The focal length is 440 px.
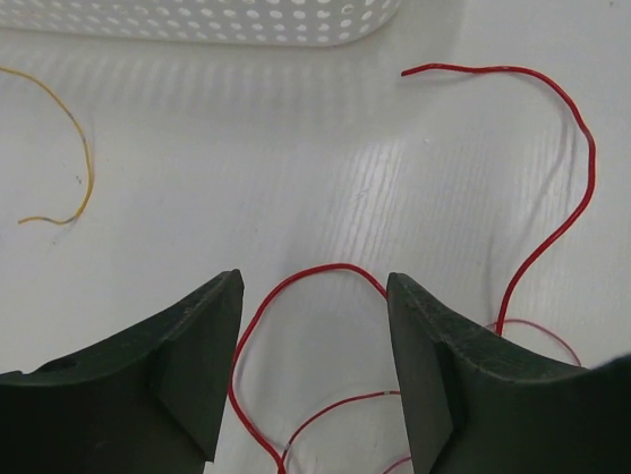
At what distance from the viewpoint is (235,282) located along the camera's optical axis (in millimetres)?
146

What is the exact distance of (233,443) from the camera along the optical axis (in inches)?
8.10

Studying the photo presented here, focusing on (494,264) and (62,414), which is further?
(494,264)

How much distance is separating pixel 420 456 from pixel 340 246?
0.129 meters

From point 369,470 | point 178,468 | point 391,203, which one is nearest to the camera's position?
point 178,468

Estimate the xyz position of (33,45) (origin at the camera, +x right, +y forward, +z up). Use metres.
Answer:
(-0.171, 0.271, 0.116)

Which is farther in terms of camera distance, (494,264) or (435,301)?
(494,264)

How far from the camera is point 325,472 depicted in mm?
199

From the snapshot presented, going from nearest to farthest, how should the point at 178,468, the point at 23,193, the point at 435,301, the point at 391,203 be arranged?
the point at 178,468 < the point at 435,301 < the point at 391,203 < the point at 23,193

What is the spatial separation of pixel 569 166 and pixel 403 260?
0.318ft

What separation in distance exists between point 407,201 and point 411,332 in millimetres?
124

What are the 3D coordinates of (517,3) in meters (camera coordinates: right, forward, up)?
(0.113, 0.242, 0.131)

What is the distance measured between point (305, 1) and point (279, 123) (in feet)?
0.212

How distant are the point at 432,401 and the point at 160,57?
248 mm

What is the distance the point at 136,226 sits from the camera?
236mm

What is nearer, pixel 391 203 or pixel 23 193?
pixel 391 203

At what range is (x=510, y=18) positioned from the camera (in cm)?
24.0

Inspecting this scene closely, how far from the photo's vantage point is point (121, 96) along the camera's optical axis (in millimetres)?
256

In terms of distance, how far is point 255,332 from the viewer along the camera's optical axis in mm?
216

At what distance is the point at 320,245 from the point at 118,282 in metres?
0.105

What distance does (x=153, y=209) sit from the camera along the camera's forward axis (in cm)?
23.7

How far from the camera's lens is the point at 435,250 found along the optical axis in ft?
0.708

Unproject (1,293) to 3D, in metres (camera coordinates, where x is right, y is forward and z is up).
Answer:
(-0.164, 0.236, -0.029)
